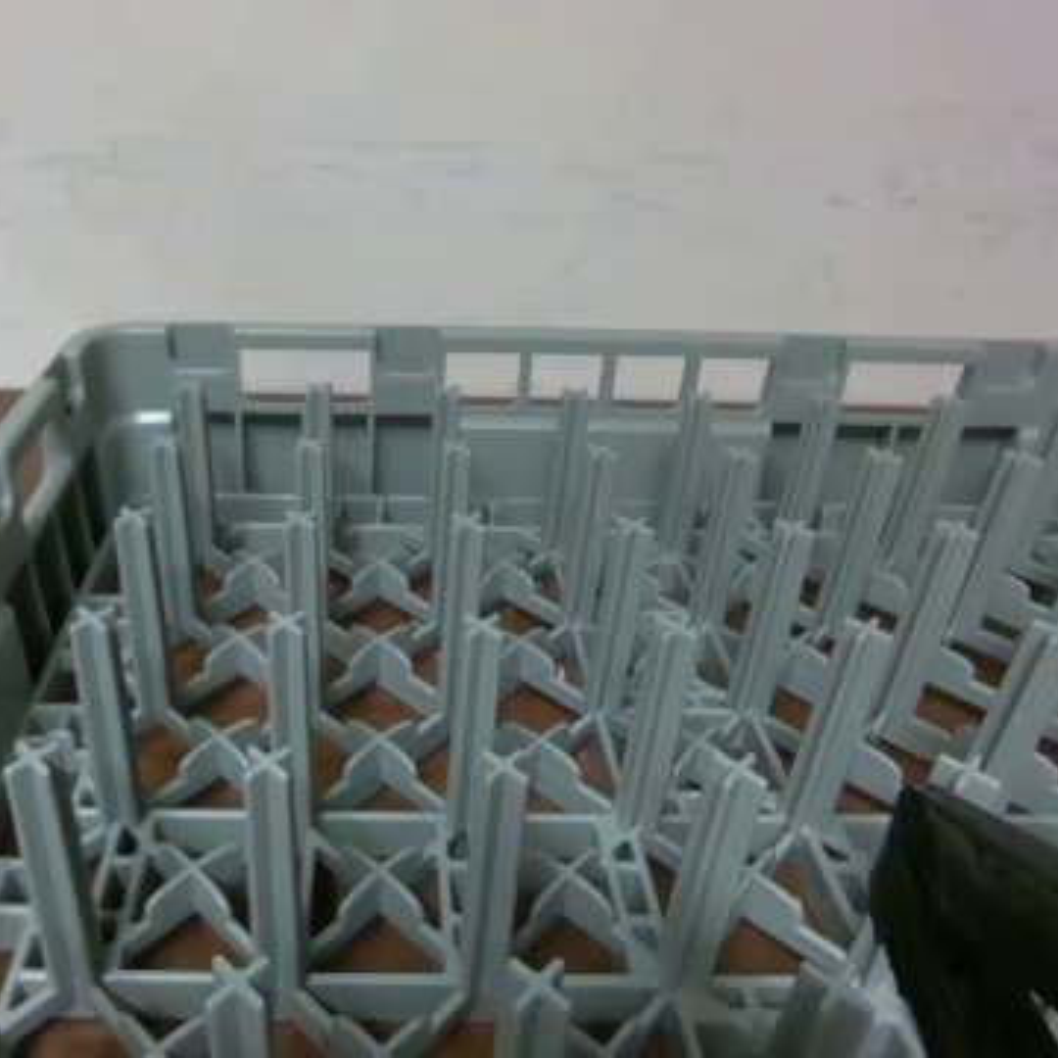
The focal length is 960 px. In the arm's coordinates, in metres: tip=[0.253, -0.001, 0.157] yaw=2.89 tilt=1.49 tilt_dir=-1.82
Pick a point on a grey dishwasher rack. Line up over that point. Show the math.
Grey dishwasher rack: at (486, 677)
Going straight down, the gripper lands: below the image
Gap right in the image ≈ 0.025 m
Gap up in the image ≈ 0.148 m
Image right, in the arm's axes = (cos(yaw), sin(yaw)) = (cos(2.89), sin(2.89)) = (-0.969, 0.249)
Image up, in the arm's axes = (-sin(yaw), cos(yaw)) = (-0.249, -0.969)
Move = gap right * image right + gap up * image up = 0.025 * (-0.969, 0.249) + 0.148 * (-0.249, -0.969) = (-0.061, -0.137) m
New position = tip + move = (0.253, -0.001) + (-0.061, -0.137) = (0.192, -0.138) m
Length of the move = sqrt((-0.061)^2 + (-0.137)^2) = 0.150 m
Lined up already (within 0.02 m)? 0.150 >= 0.02, so no
